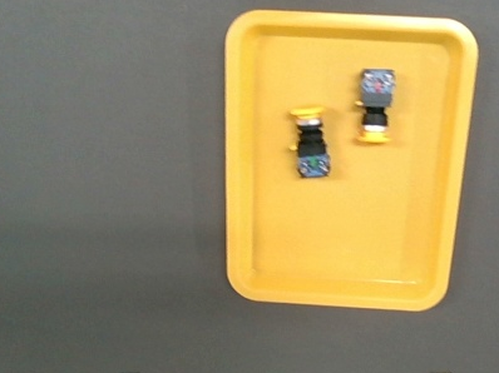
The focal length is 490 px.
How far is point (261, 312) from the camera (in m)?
0.633
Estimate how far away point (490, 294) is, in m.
0.606
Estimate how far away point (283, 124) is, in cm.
56.1
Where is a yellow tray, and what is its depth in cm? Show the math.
Position in the image: (360, 237)
Endpoints: (339, 305), (353, 15)
Size in pixels = √((353 − 339)² + (305 − 15)²) = 290 px
Real size ≈ 33.3 cm
Depth = focal length × real size ÷ size in pixels = 490 × 33.3 ÷ 290 = 56.3 cm
